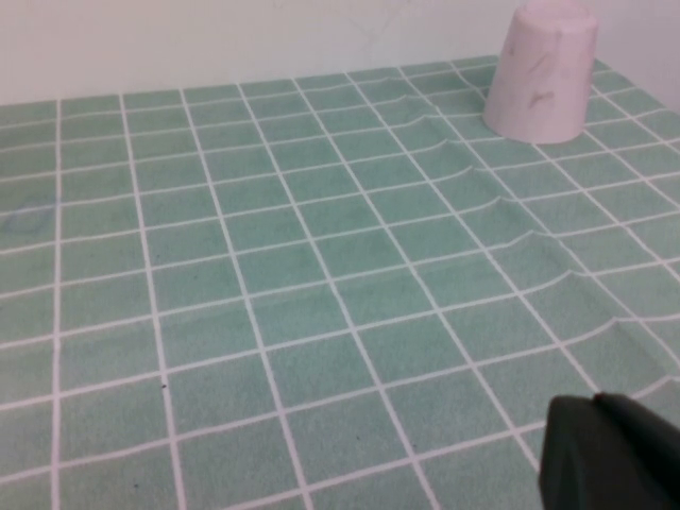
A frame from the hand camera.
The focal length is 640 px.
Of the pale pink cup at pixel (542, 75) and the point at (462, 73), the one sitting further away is the point at (462, 73).
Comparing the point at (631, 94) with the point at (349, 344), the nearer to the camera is the point at (349, 344).
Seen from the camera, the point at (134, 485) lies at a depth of twenty-five centimetres.
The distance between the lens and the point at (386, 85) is fifty-one centimetres.
